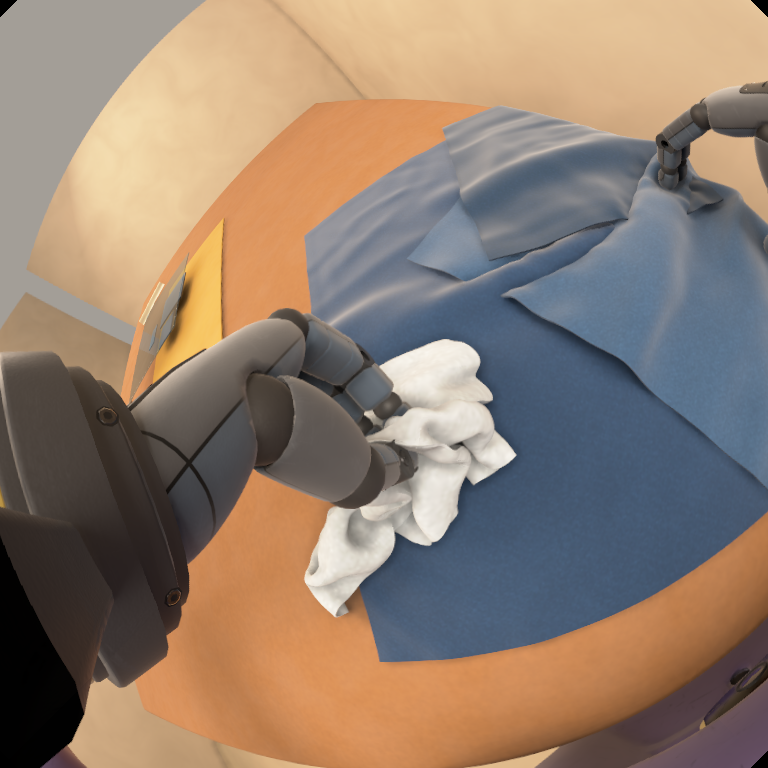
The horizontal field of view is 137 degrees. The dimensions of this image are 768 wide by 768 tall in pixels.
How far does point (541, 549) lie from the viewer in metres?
0.140

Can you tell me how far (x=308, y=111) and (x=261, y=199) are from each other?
0.685 meters

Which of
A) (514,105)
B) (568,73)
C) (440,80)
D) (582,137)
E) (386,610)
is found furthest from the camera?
(440,80)

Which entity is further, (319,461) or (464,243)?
(464,243)

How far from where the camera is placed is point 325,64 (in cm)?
155.7

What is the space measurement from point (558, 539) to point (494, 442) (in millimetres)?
66

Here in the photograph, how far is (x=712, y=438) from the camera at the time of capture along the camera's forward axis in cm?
10.2

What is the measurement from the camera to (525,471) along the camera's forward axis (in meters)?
0.160

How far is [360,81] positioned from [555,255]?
8.701ft

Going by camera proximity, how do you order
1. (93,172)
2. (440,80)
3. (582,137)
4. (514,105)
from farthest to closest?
(93,172), (440,80), (514,105), (582,137)

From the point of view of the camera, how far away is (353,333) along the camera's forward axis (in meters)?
0.254

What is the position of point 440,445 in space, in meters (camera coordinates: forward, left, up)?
(0.133, -0.024, -0.026)

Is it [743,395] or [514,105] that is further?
[514,105]

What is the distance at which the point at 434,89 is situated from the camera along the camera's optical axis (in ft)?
3.806

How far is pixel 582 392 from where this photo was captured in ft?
0.512

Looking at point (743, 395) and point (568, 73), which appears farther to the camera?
point (568, 73)

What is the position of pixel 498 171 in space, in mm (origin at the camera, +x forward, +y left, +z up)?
(222, -99, 184)

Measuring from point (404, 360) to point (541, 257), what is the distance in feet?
0.379

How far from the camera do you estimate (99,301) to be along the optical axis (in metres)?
2.111

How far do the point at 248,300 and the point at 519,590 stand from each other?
459 millimetres

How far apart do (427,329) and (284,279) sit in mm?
249

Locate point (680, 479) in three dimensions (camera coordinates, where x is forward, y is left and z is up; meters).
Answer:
(0.109, -0.152, -0.049)

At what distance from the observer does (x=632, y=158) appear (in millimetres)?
160
